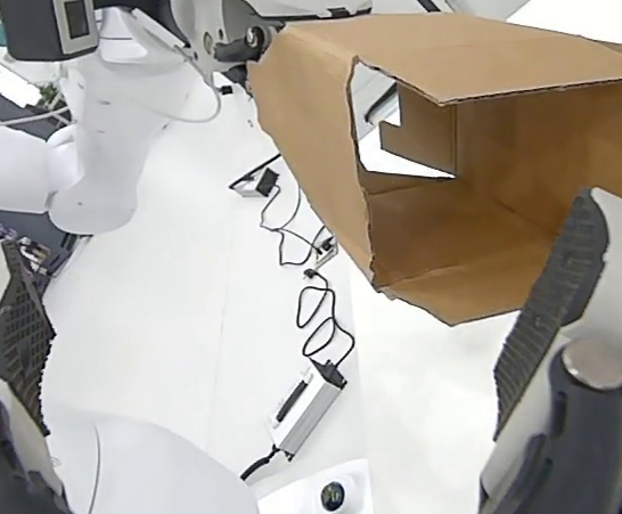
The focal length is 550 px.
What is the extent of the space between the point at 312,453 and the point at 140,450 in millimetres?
1202

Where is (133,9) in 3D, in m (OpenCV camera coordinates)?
(-0.110, -0.148, 0.316)

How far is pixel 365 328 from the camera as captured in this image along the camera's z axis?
1.945 feet

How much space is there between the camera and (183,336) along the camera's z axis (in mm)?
2524

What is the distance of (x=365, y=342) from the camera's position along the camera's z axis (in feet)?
1.91

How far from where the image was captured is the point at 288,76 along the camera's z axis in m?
0.21

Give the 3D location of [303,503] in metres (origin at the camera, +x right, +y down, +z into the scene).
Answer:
(-0.023, 0.451, 1.031)

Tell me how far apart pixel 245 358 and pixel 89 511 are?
5.406ft

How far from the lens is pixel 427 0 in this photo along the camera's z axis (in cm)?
89.2

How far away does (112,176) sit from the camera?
0.55 metres

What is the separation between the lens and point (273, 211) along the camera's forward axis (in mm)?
2465

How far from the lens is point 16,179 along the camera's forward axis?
1.738 feet

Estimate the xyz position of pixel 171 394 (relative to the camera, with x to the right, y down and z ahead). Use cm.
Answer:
(-61.0, 58.1, 234.6)

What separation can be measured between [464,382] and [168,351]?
2.27m

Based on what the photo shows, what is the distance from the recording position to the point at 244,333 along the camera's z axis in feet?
7.06

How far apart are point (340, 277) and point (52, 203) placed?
1.37 meters

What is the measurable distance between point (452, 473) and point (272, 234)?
1985mm
